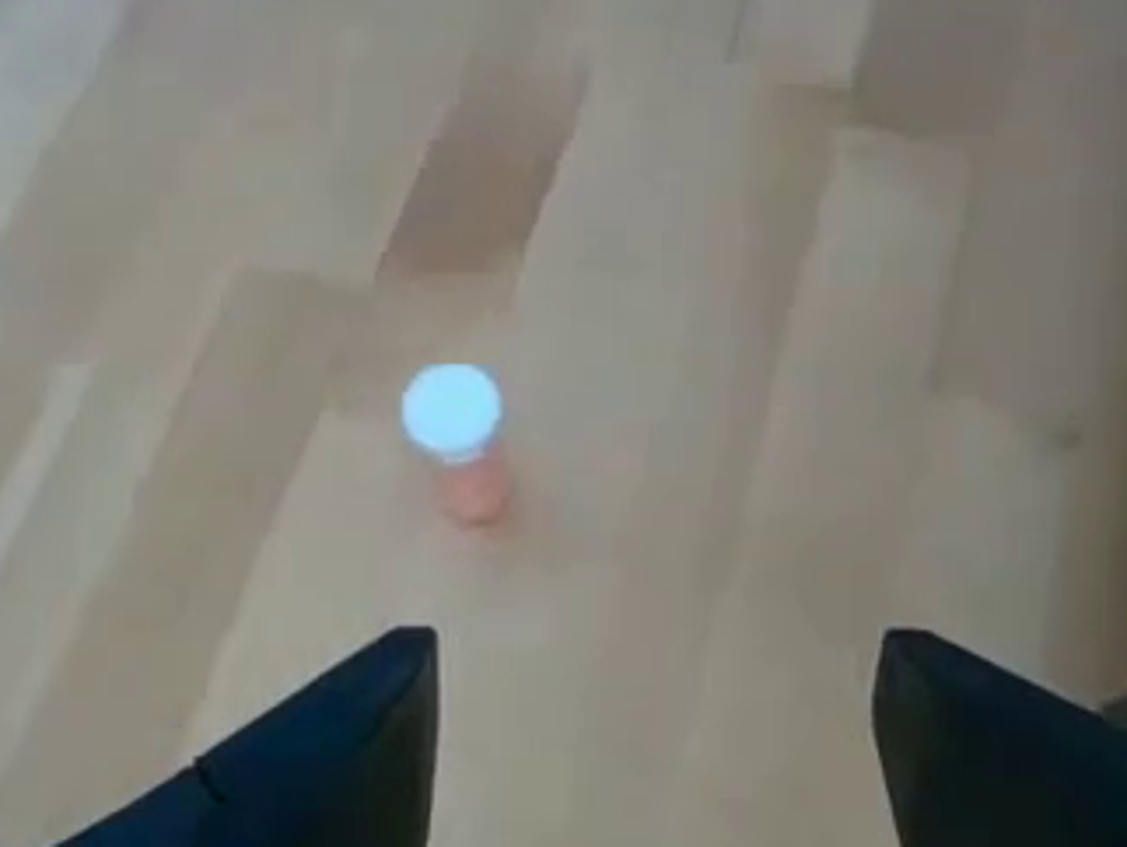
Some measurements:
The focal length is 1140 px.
In reality, the white cap @ (453, 400) is 2.6cm wide.
From the lens, the white cap @ (453, 400) is about 30.2cm away.
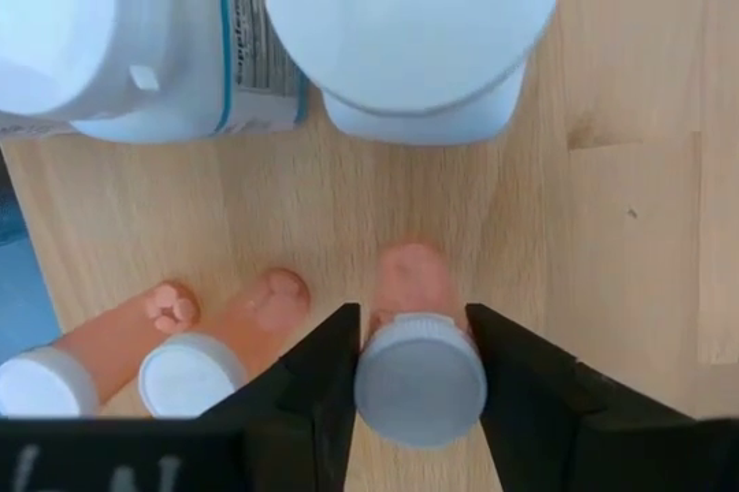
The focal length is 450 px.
From the lens, the white cap @ (422, 380) is about 8.4cm away.
